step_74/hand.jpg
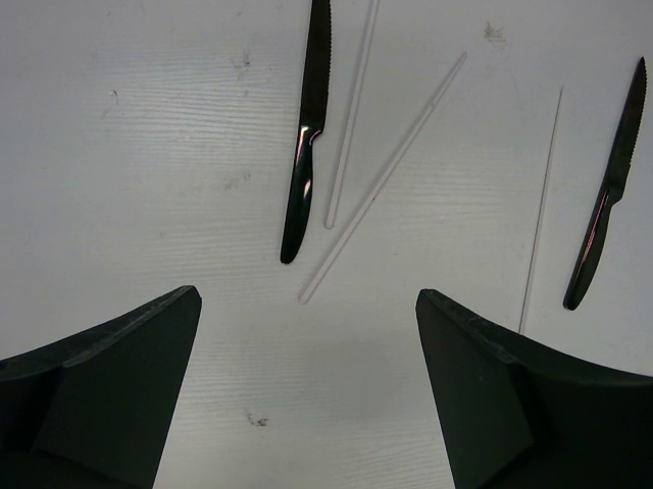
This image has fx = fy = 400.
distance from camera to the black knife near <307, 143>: 29.5cm.
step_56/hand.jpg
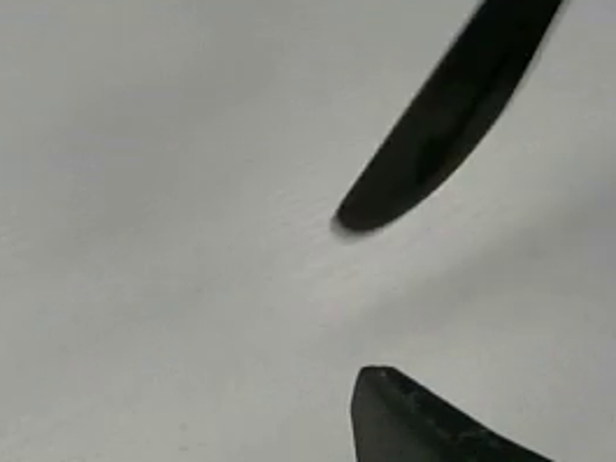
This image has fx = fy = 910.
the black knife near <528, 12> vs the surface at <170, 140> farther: The surface at <170, 140>.
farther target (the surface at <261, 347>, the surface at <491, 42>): The surface at <261, 347>.
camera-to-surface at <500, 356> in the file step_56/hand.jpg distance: 39.4cm.
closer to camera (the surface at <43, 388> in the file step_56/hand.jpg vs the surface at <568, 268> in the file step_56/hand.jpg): The surface at <43, 388> in the file step_56/hand.jpg.
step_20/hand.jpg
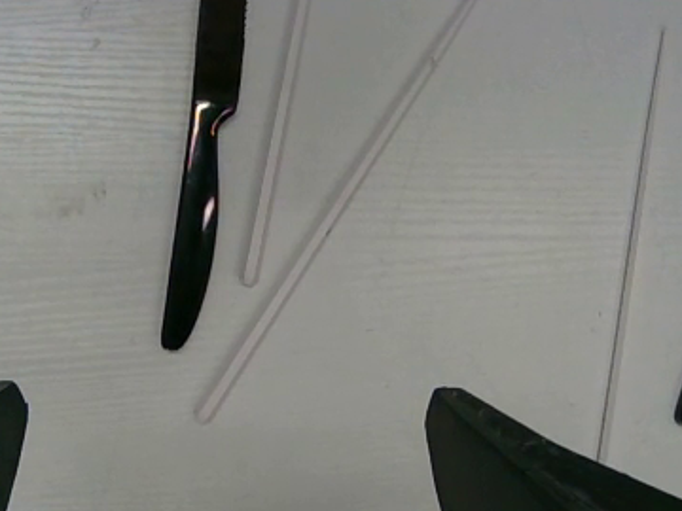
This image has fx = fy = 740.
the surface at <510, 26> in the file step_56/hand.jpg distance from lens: 17.7cm.
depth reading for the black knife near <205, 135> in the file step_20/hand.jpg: 30.5cm.
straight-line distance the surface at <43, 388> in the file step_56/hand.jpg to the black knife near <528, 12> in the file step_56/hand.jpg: 23.7cm.
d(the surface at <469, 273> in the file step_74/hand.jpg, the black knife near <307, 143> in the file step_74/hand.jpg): 16.6cm.
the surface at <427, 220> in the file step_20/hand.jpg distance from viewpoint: 33.3cm.
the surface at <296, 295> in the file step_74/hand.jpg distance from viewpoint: 30.7cm.
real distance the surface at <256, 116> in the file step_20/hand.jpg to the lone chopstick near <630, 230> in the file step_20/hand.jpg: 17.9cm.
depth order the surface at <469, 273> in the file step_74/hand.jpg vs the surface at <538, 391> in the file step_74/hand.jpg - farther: The surface at <469, 273> in the file step_74/hand.jpg.
